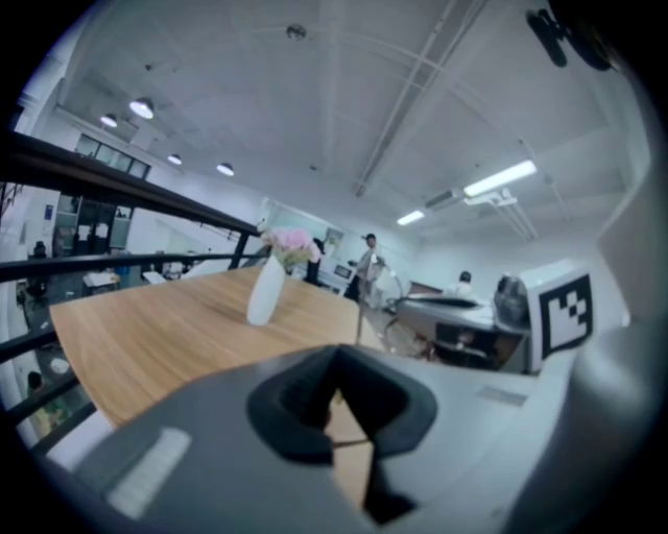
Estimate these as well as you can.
Am I right that the vase @ (x=262, y=293) is closer to the camera than point (x=294, y=176), or not? Write 1 for yes and 0 for no. Answer: 1
Am I right that point (x=319, y=188) is closer to the camera than point (x=268, y=278), or not? Write 1 for yes and 0 for no. Answer: 0
Am I right that point (x=236, y=140) is closer to the camera than point (x=217, y=317), or not? Write 1 for yes and 0 for no. Answer: 0
